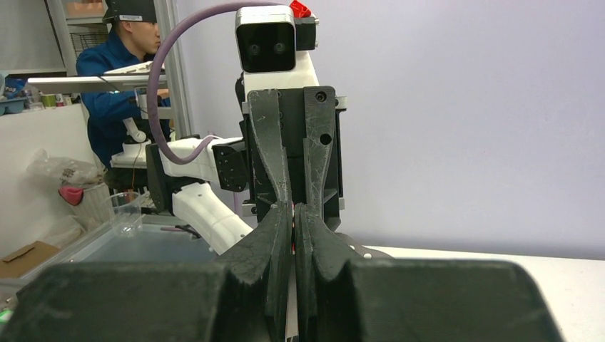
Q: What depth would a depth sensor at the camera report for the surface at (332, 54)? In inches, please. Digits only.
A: 23.2
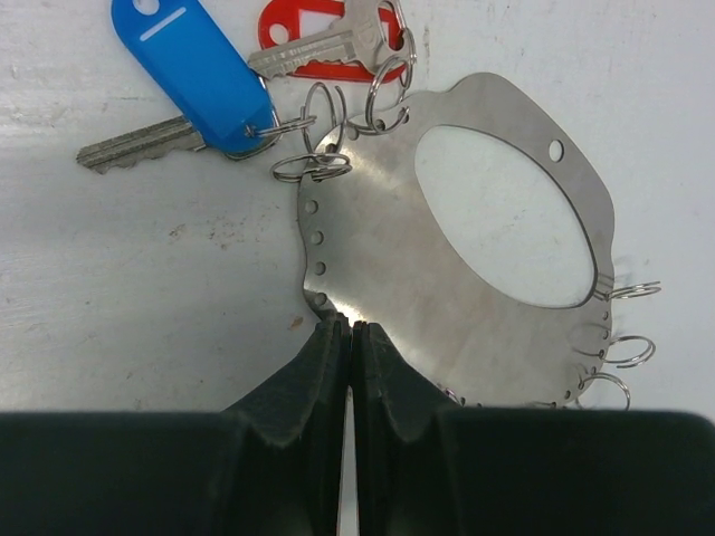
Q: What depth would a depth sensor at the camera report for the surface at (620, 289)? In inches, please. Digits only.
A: 9.1
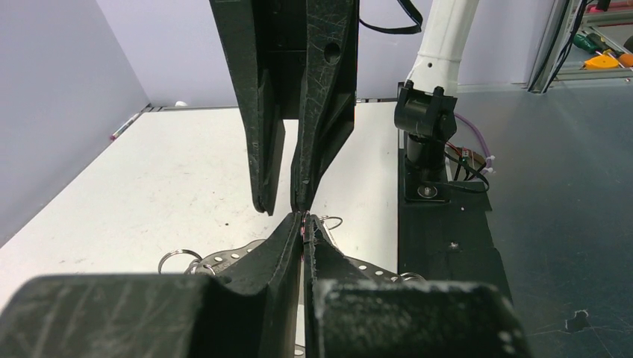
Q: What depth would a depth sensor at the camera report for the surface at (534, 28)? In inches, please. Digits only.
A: 26.1
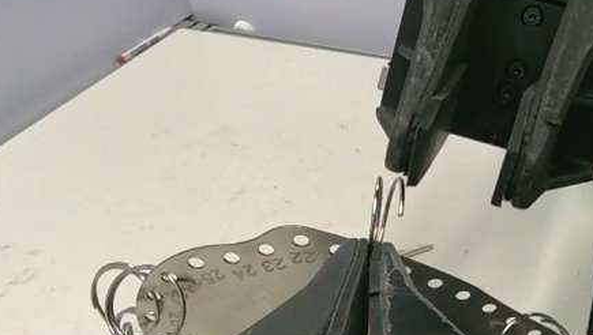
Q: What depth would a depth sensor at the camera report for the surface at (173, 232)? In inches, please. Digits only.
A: 24.2
